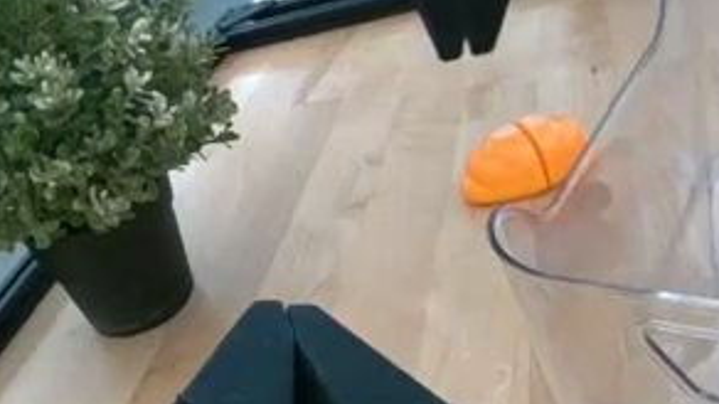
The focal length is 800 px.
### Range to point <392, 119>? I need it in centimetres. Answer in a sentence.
In camera coordinates, point <392, 119> has a depth of 57.4 cm.

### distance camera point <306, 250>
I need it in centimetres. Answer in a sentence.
Point <306, 250> is at a depth of 46.5 cm.

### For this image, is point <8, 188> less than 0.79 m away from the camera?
Yes

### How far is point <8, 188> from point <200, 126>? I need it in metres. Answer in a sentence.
The distance from point <8, 188> to point <200, 126> is 0.091 m.

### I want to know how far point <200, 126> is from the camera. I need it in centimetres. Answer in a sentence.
Seen from the camera, point <200, 126> lies at a depth of 36.1 cm.

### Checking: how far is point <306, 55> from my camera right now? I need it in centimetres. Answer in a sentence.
Point <306, 55> sits 73.8 cm from the camera.

